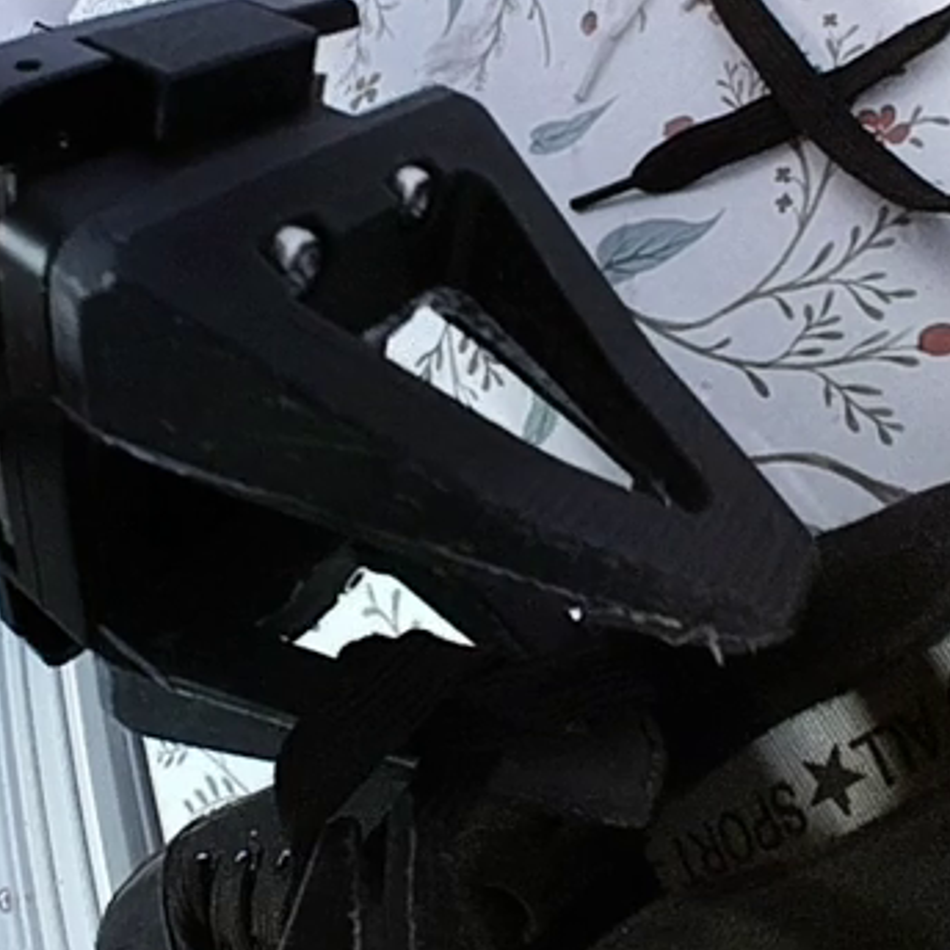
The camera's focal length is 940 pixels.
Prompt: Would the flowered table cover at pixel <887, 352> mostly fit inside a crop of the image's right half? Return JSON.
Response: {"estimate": "yes"}

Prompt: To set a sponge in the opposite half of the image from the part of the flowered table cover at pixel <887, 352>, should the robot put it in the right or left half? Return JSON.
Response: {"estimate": "left"}

